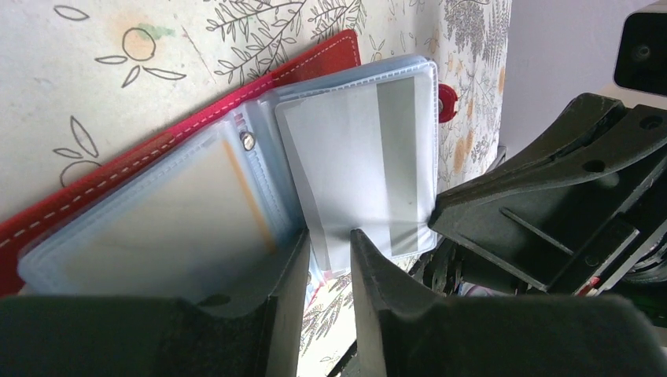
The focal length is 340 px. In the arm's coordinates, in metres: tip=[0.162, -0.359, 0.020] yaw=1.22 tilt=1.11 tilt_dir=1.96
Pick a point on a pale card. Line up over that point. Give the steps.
Pale card: at (181, 213)
Going straight down, the gripper lands at: (330, 234)
Error right in the picture ≈ -0.062 m
Error up in the picture ≈ 0.023 m
Picture right, in the arm's axes = (cos(yaw), sin(yaw)) = (cos(1.22), sin(1.22)) = (0.344, 0.939)
Picture up, in the arm's axes = (-sin(yaw), cos(yaw)) = (-0.939, 0.344)
Move = error right × picture right + error up × picture up = -0.062 × (0.344, 0.939) + 0.023 × (-0.939, 0.344) = (-0.043, -0.050) m
Target = tip + move = (0.162, -0.359) + (-0.043, -0.050) = (0.119, -0.409) m
Distance to move = √((-0.043)² + (-0.050)²) = 0.066 m
Lined up before the move (within 0.02 m)? 0.066 ≥ 0.02, so no
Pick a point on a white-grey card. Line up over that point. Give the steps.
White-grey card: at (354, 165)
Going straight down, the gripper lands at: (330, 234)
Error right in the picture ≈ -0.006 m, after correcting for the viewing angle (in raw pixels, the point is right of the landing spot)
Error up in the picture ≈ 0.033 m
Picture right, in the arm's axes = (cos(yaw), sin(yaw)) = (cos(1.22), sin(1.22)) = (0.344, 0.939)
Picture up, in the arm's axes = (-sin(yaw), cos(yaw)) = (-0.939, 0.344)
Move = error right × picture right + error up × picture up = -0.006 × (0.344, 0.939) + 0.033 × (-0.939, 0.344) = (-0.033, 0.006) m
Target = tip + move = (0.162, -0.359) + (-0.033, 0.006) = (0.129, -0.353) m
Distance to move = √((-0.033)² + 0.006²) = 0.034 m
Lined up before the move (within 0.02 m)? 0.034 ≥ 0.02, so no
